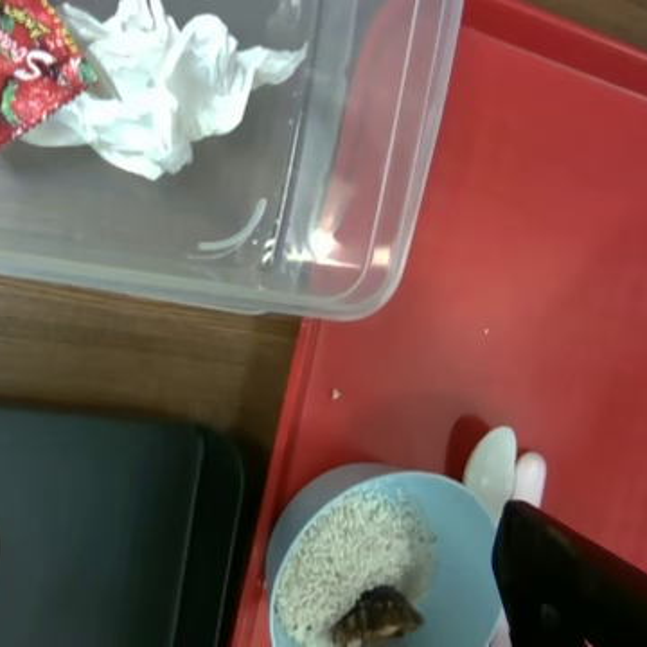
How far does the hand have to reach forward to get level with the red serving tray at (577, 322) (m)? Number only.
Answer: 0.22
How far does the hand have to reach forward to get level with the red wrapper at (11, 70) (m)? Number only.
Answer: 0.16
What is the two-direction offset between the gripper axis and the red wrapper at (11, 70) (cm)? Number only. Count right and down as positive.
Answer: (-8, -6)
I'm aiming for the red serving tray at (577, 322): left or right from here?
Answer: right
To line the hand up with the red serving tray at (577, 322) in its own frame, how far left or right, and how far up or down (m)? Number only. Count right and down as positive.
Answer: (0.19, 0.07)
